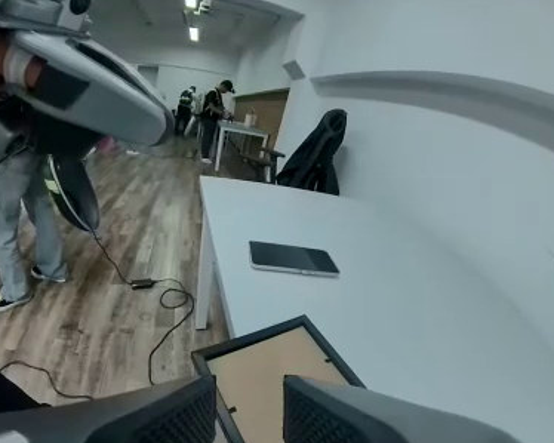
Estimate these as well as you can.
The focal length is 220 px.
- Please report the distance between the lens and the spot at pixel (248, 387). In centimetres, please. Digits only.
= 18.3
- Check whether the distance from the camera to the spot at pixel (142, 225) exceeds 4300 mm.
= No
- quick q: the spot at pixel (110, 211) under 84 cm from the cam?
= No
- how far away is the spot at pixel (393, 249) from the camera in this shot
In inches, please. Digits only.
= 24.7
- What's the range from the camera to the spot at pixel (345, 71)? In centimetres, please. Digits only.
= 178.9
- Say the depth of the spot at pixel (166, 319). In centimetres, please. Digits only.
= 109.9
